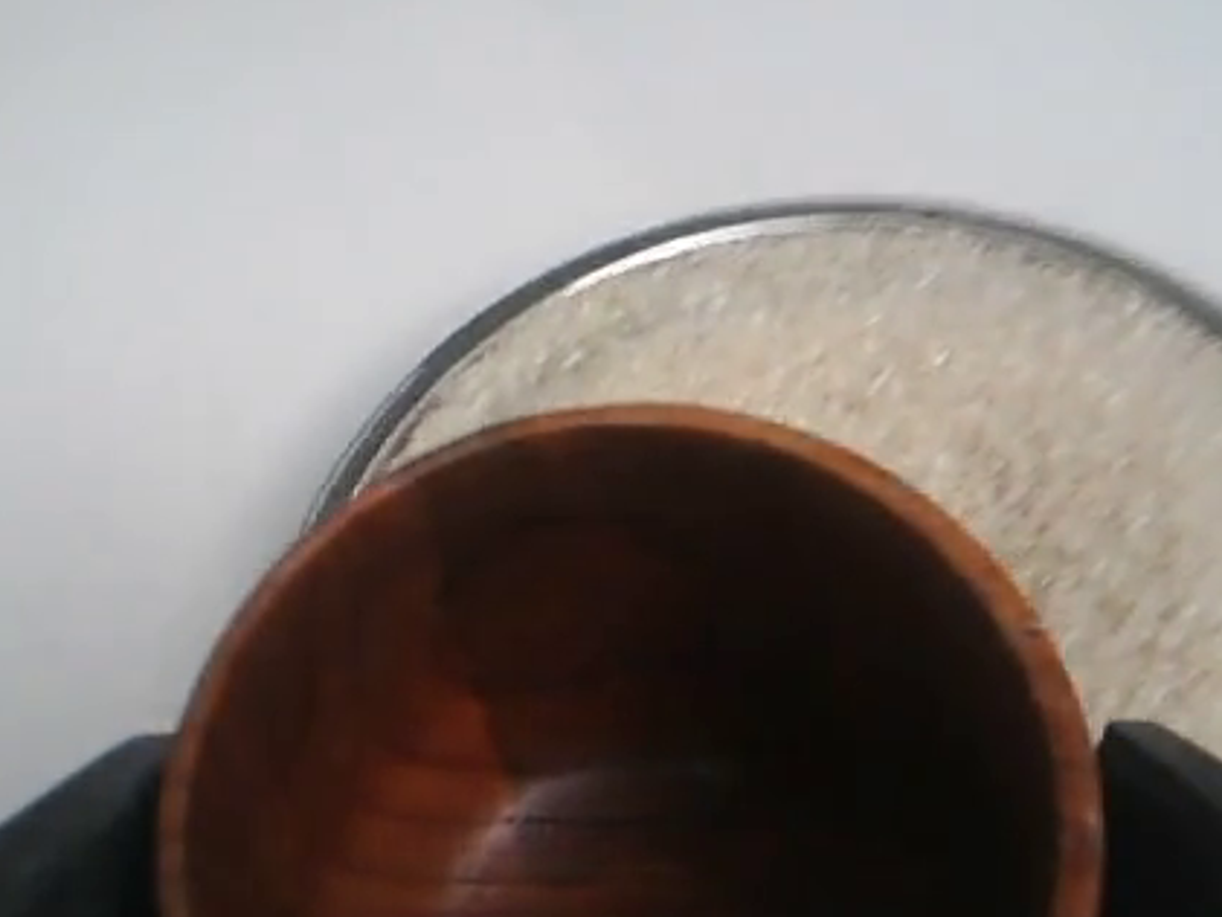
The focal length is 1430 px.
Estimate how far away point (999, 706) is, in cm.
11.1
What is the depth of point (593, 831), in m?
0.154
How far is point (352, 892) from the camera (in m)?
0.138
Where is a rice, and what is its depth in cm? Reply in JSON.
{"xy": [1208, 561], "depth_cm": 28.9}
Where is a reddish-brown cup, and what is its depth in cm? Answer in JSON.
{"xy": [634, 811], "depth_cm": 15.5}
